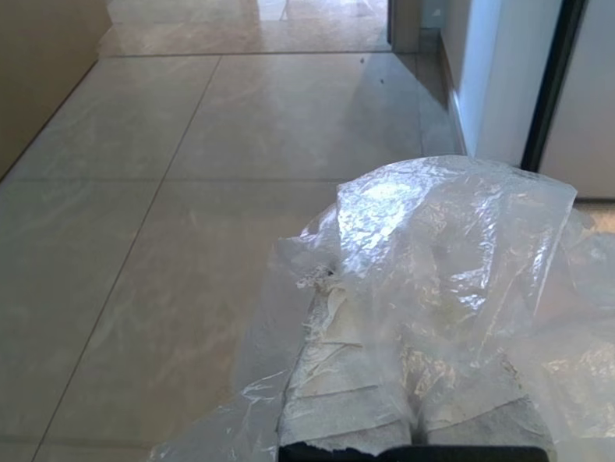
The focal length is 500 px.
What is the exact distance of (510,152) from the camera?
3.275 ft

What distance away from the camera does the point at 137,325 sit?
92.6 centimetres

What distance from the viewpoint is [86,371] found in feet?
2.85

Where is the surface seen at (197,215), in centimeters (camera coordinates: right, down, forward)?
(-23.7, -3.4, 111.4)

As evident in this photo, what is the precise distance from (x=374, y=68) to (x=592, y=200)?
0.75 metres

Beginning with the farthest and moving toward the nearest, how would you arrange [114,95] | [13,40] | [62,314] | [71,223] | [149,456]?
1. [114,95]
2. [13,40]
3. [71,223]
4. [62,314]
5. [149,456]

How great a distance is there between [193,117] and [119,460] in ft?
2.97

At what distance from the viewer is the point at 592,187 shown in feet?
3.23

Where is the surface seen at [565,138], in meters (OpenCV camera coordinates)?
(0.485, -0.174, 0.912)

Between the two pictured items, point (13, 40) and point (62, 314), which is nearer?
point (62, 314)

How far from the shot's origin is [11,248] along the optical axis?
1.10 metres

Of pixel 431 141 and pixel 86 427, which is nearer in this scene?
pixel 86 427

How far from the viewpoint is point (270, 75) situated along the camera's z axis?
151.6cm

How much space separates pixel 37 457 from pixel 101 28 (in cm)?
146.9

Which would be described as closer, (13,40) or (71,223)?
(71,223)

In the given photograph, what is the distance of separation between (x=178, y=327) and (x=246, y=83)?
2.763 feet

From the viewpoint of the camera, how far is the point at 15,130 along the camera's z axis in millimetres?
1306

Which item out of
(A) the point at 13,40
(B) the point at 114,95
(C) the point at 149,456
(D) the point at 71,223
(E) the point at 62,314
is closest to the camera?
(C) the point at 149,456

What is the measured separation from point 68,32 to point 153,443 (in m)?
1.26

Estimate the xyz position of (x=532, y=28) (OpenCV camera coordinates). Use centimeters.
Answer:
(38.0, -34.1, 82.1)

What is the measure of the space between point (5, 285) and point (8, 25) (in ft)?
2.24

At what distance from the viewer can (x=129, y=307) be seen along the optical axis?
0.96 meters

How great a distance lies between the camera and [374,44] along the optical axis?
160.8 centimetres
